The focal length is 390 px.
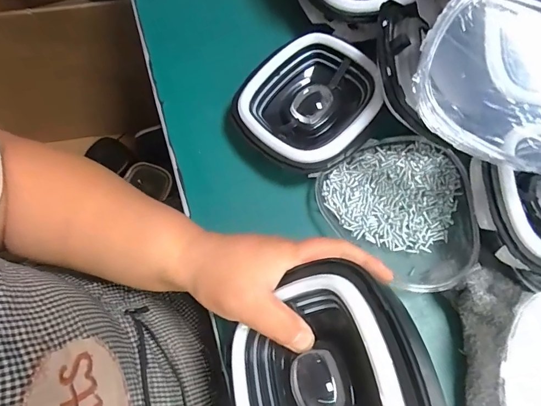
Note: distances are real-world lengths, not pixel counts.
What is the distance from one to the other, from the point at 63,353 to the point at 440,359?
0.971ft

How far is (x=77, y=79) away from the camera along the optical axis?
3.275 feet

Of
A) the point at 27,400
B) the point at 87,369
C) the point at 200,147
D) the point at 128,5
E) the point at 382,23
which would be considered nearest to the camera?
the point at 27,400

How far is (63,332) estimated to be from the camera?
0.256 metres

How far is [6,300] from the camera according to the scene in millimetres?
234

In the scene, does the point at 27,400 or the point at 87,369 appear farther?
the point at 87,369

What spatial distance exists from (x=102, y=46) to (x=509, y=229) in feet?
3.132

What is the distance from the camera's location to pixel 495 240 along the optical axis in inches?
12.83

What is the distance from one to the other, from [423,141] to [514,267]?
0.138 metres

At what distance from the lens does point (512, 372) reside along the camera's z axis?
0.947ft

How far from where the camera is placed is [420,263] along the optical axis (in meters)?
0.354

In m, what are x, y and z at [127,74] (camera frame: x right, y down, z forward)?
(-0.380, -0.341, 1.017)

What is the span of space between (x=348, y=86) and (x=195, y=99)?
0.566 m

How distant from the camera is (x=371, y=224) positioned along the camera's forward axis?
362 mm

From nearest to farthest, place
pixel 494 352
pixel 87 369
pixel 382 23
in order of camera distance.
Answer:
pixel 87 369, pixel 494 352, pixel 382 23

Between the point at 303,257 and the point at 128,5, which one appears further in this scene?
the point at 128,5

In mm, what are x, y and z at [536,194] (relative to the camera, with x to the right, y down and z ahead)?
(216, -7, 319)

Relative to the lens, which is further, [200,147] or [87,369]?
[200,147]

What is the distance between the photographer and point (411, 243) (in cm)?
35.3

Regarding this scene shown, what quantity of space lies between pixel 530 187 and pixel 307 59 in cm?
23.0

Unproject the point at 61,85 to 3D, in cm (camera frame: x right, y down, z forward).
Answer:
(-55.0, -30.9, 100.2)

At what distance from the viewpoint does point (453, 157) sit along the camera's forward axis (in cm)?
37.9

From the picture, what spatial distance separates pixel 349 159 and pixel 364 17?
0.150 metres
